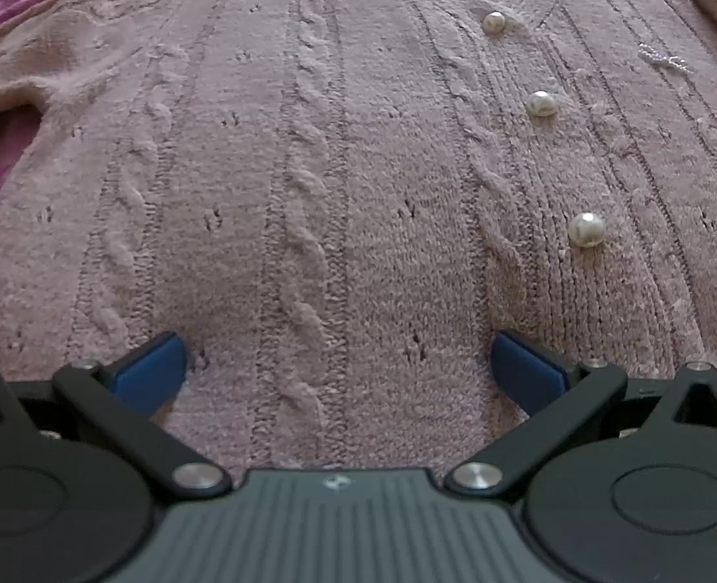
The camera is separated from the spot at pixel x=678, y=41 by 9 in.
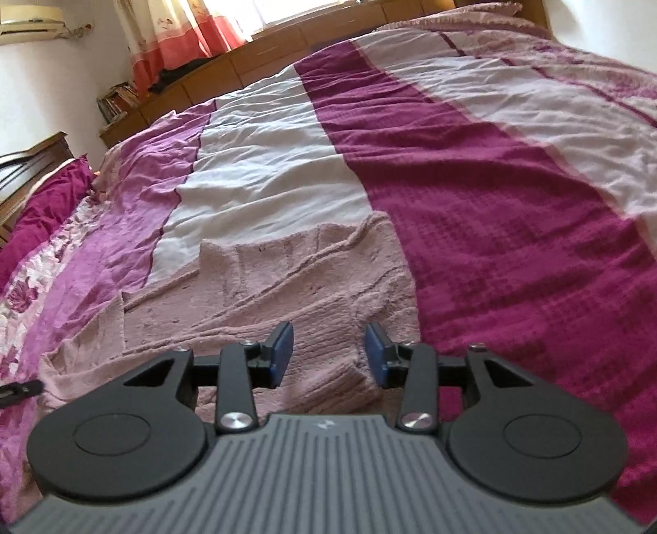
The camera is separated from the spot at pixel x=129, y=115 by 70 in.
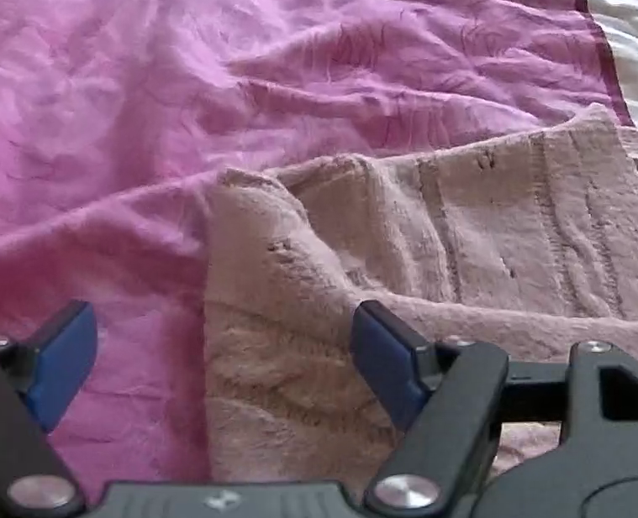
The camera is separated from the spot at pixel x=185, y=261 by 8 in.
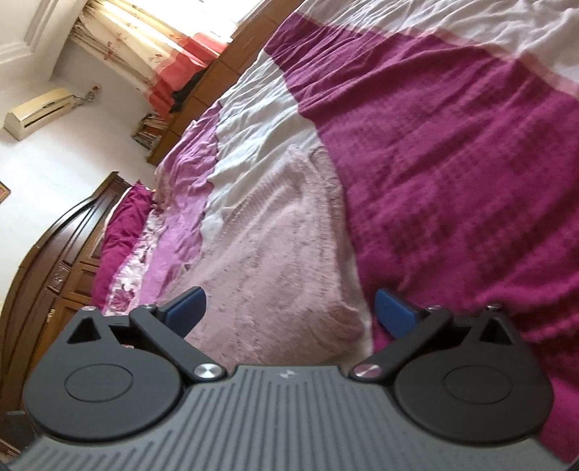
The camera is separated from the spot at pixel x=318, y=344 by 5 in.
